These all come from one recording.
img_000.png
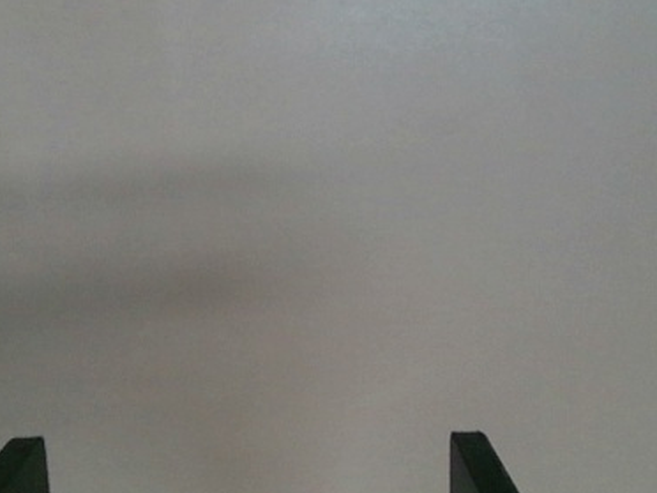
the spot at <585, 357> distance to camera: 67.3 centimeters
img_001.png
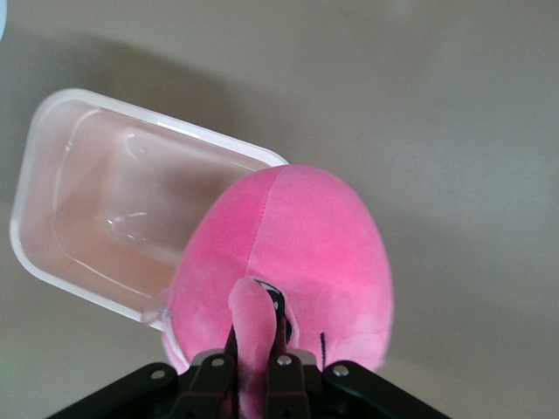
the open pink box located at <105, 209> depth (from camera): 52.4 centimeters
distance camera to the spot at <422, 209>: 47.3 centimeters
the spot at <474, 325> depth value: 48.2 centimeters
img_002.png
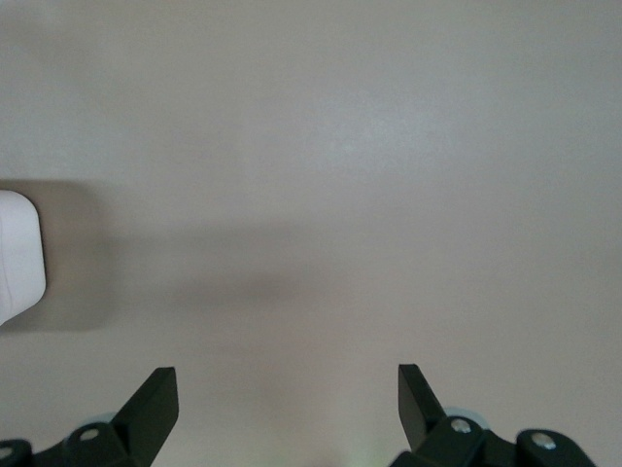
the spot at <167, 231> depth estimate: 61.9 centimeters
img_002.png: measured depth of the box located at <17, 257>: 54.7 centimeters
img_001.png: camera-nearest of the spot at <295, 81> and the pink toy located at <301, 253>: The pink toy located at <301, 253>
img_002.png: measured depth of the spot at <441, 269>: 62.4 centimeters
